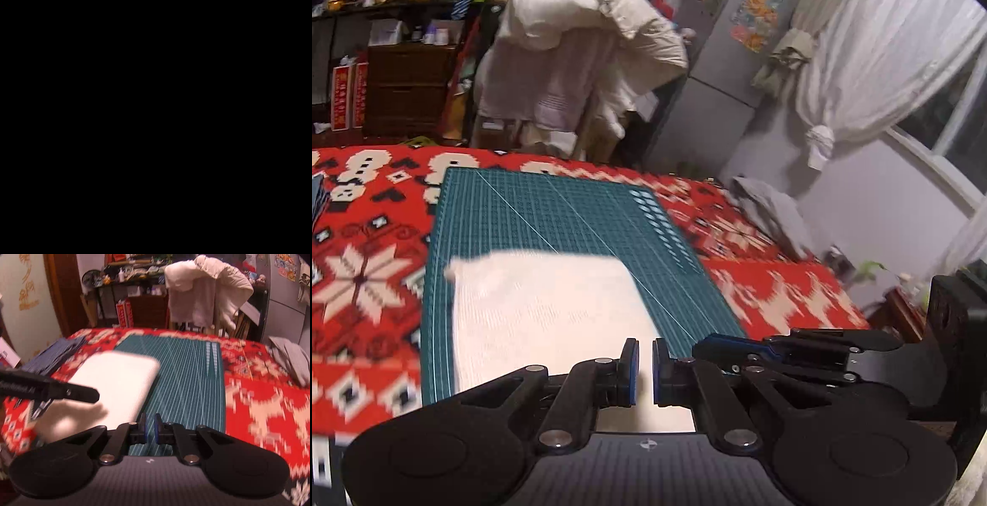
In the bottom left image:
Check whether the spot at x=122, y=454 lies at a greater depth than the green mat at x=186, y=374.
no
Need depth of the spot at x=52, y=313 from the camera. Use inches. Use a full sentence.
Relative to the camera, the spot at x=52, y=313 sits at a depth of 49.9 in.
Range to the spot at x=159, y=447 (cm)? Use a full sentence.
The depth of the spot at x=159, y=447 is 18.0 cm.
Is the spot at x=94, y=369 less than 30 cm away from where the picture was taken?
yes
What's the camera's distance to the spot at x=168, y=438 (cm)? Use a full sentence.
The spot at x=168, y=438 is at a depth of 8.8 cm.
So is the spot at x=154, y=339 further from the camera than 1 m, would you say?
no
